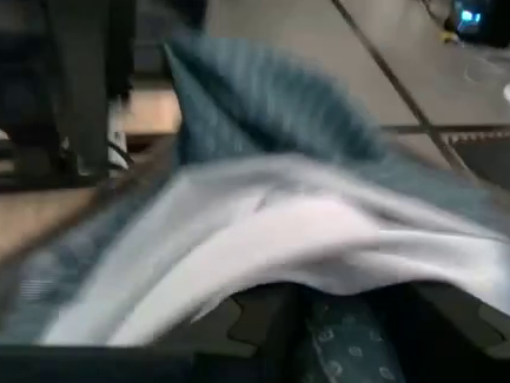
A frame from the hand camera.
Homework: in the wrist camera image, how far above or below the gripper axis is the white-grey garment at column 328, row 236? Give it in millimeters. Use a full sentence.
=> For the arm to point straight at the white-grey garment at column 328, row 236, its up/down shift in the gripper's own frame is 18 mm up.
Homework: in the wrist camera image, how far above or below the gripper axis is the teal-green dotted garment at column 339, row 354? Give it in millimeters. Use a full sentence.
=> For the arm to point straight at the teal-green dotted garment at column 339, row 354, its up/down shift in the gripper's own frame is 10 mm down.
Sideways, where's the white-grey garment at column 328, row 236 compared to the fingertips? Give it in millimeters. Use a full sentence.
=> In the left-right direction, the white-grey garment at column 328, row 236 is displaced from the claw by 4 mm left.
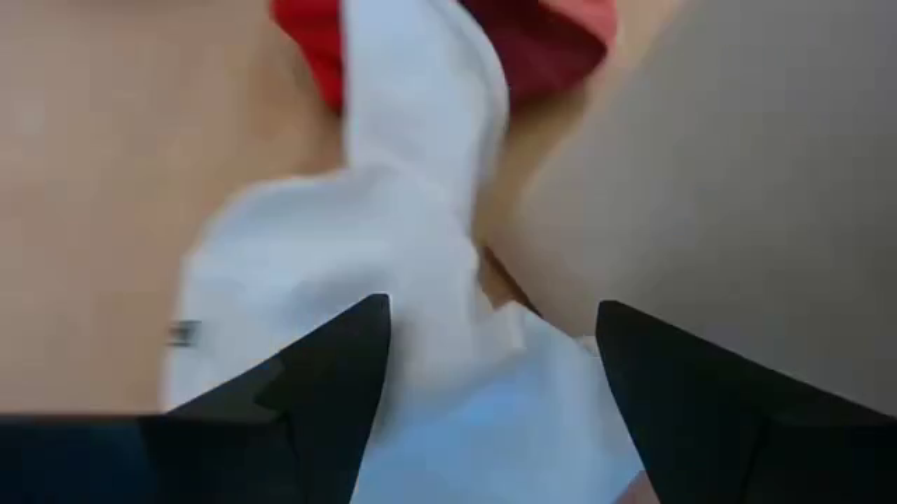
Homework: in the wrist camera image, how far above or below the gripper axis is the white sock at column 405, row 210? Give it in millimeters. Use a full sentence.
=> For the arm to point straight at the white sock at column 405, row 210, its up/down shift in the gripper's own frame is 21 mm up.
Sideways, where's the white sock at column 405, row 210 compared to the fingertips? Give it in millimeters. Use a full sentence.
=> In the left-right direction, the white sock at column 405, row 210 is displaced from the claw by 22 mm left.
